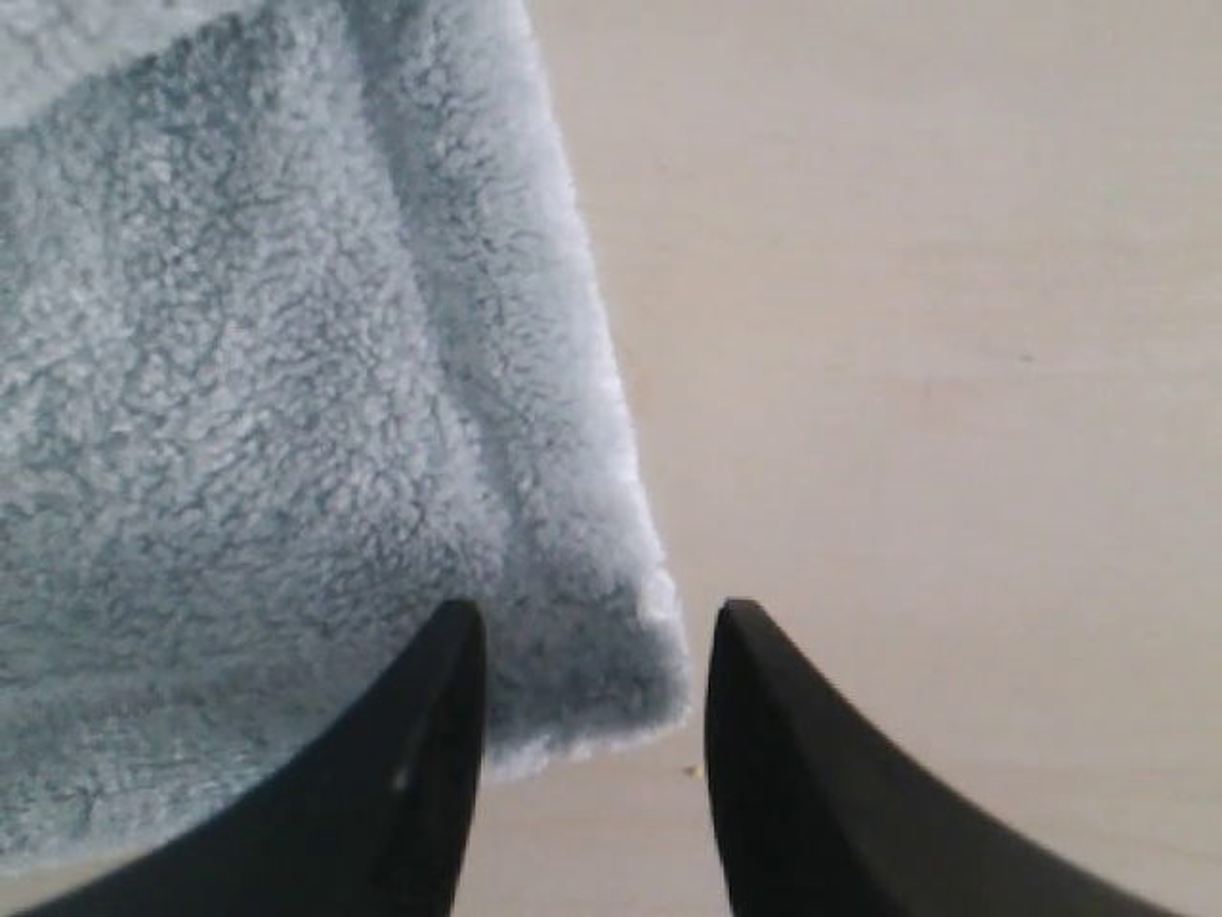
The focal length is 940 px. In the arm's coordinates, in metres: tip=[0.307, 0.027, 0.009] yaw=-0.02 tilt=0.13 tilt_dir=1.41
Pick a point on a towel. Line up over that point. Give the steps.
Towel: at (316, 405)
Going straight down, the gripper lands at: (601, 617)
Error right in the picture ≈ -0.040 m
Error up in the picture ≈ 0.029 m
Picture right, in the arm's axes = (cos(yaw), sin(yaw)) = (cos(-0.02), sin(-0.02)) = (1.000, -0.020)
Picture up, in the arm's axes = (-sin(yaw), cos(yaw)) = (0.020, 1.000)
Move = error right × picture right + error up × picture up = -0.040 × (1.000, -0.020) + 0.029 × (0.020, 1.000) = (-0.039, 0.030) m
Target = tip + move = (0.307, 0.027) + (-0.039, 0.030) = (0.268, 0.057) m
Distance to move = √((-0.039)² + 0.030²) = 0.049 m
Lined up before the move (within 0.02 m)? 0.049 ≥ 0.02, so no
